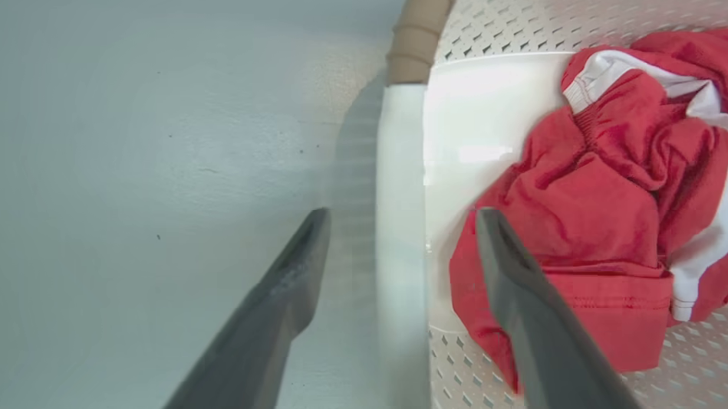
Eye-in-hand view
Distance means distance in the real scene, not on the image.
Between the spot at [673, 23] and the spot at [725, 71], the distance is 0.037 meters.
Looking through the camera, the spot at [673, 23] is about 0.178 meters away.
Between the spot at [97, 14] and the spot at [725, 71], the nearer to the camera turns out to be the spot at [725, 71].
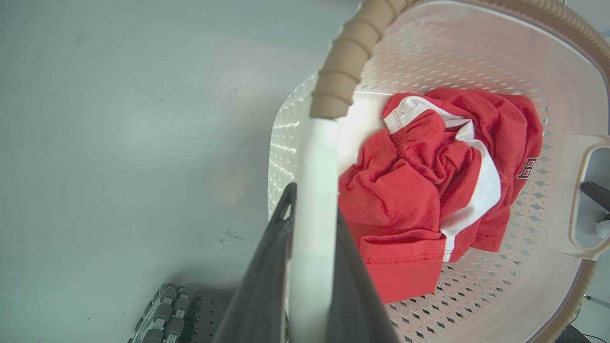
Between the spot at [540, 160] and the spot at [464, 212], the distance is 0.103 meters.
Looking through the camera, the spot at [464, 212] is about 0.189 meters away.
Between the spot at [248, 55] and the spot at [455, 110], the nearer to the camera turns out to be the spot at [455, 110].
